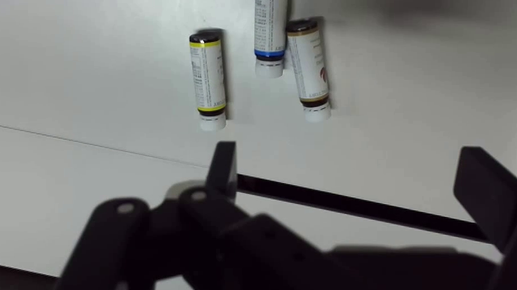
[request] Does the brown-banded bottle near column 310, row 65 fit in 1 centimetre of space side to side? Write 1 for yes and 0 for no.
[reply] 0
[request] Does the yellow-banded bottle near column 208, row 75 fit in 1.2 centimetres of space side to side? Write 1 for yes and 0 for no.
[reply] 0
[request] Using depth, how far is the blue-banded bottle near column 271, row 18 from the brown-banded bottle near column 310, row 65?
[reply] 4.6 centimetres.
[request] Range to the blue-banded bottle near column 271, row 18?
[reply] 29.7 centimetres.
